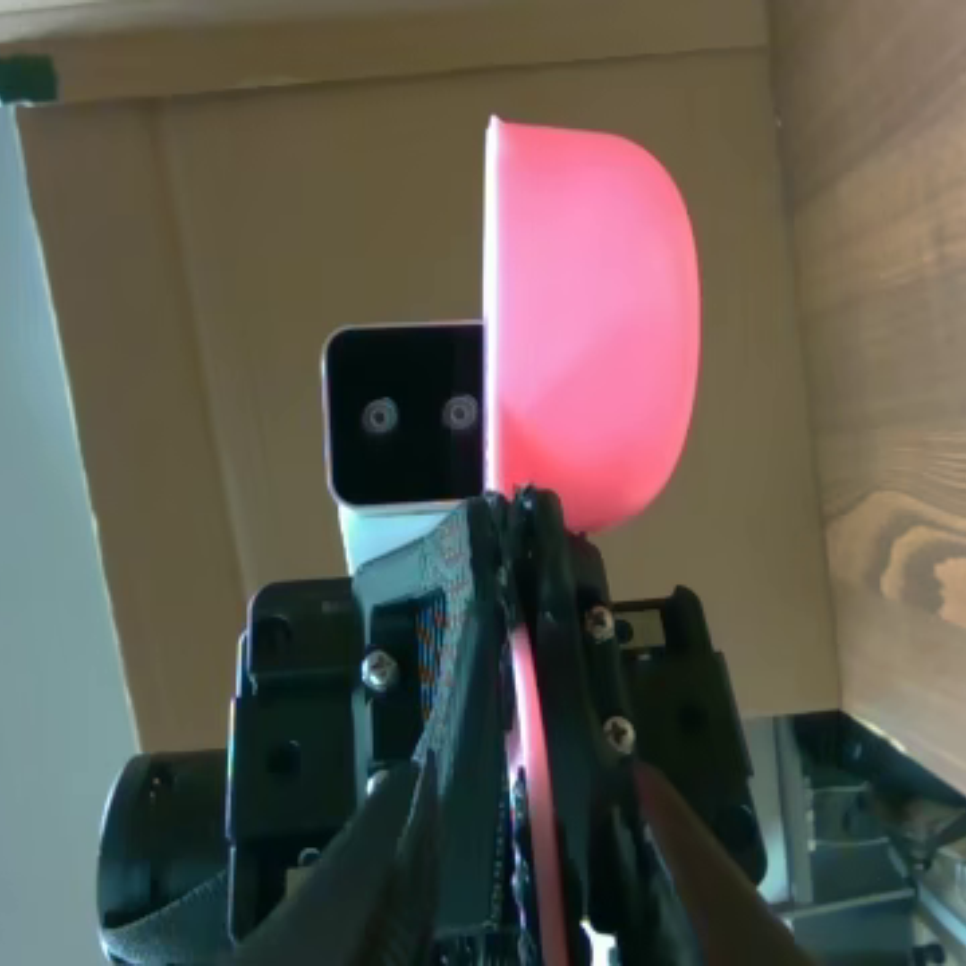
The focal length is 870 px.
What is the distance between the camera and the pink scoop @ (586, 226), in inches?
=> 5.1 in.
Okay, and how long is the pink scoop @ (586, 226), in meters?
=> 0.063 m.
